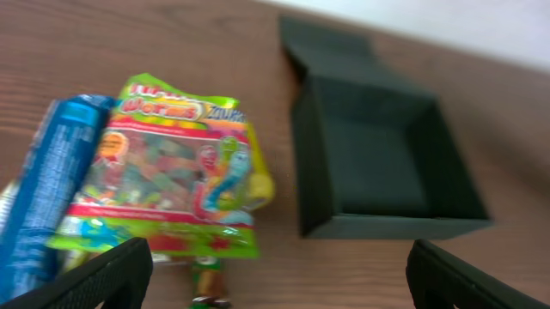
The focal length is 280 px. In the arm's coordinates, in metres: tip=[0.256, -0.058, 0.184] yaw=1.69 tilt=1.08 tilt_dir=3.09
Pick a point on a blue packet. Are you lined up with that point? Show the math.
Blue packet: at (62, 151)
Spot straight below the gripper: (208, 307)
Gap right in the image ≈ -0.135 m
Gap up in the image ≈ 0.096 m
Image right, in the arm's axes = (cos(yaw), sin(yaw)) = (cos(1.69), sin(1.69)) = (-0.119, 0.993)
Image up, in the arm's axes = (-sin(yaw), cos(yaw)) = (-0.993, -0.119)
Move = gap right * image right + gap up * image up = -0.135 * (-0.119, 0.993) + 0.096 * (-0.993, -0.119) = (-0.079, -0.145) m
New position = tip + move = (0.256, -0.058) + (-0.079, -0.145) = (0.177, -0.203) m
Distance to move = sqrt((-0.079)^2 + (-0.145)^2) = 0.165 m
Lined up (within 0.02 m)? 0.165 >= 0.02, so no
